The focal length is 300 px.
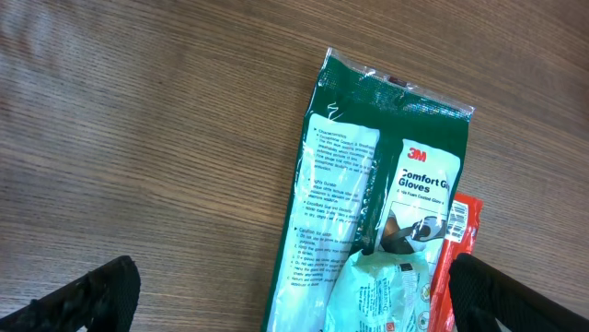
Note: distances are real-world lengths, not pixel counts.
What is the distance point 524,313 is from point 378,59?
19.9 centimetres

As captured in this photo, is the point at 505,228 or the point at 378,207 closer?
the point at 378,207

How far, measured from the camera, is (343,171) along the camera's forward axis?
203 millimetres

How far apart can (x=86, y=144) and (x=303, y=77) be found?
0.469ft

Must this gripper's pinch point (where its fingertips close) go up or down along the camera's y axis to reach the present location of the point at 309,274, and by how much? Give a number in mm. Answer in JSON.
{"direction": "down", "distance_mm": 37}

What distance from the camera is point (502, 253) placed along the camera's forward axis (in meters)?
0.263

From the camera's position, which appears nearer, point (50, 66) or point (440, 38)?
point (50, 66)

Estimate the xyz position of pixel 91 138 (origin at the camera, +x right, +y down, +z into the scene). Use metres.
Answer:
(-0.123, -0.017, 0.177)

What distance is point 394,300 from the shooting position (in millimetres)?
186

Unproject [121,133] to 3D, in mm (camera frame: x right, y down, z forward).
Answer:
(-107, -20, 181)

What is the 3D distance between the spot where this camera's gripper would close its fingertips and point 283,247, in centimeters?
10.2

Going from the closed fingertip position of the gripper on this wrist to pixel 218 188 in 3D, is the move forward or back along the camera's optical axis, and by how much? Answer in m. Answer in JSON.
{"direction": "forward", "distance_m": 0.102}

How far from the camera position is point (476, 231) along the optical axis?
0.247 meters

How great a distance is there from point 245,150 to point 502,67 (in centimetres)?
23.3

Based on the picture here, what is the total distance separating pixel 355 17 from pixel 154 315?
247 mm

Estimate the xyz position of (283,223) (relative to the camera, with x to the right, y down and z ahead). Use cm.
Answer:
(-0.8, 3.7, 19.7)

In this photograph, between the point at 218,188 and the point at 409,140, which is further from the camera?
the point at 409,140

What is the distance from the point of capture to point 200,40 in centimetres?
19.2

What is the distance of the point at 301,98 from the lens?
8.30 inches

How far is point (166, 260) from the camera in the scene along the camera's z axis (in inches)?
7.46

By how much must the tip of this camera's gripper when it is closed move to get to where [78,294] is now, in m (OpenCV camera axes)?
(-0.049, -0.004, -0.027)

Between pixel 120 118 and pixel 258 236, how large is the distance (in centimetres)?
11.4

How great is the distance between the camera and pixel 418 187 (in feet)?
0.721

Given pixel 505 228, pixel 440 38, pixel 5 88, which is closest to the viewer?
pixel 5 88

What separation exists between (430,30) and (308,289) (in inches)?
8.55

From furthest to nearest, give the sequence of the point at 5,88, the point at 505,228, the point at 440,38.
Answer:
1. the point at 505,228
2. the point at 440,38
3. the point at 5,88

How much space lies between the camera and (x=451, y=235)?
23.5 centimetres
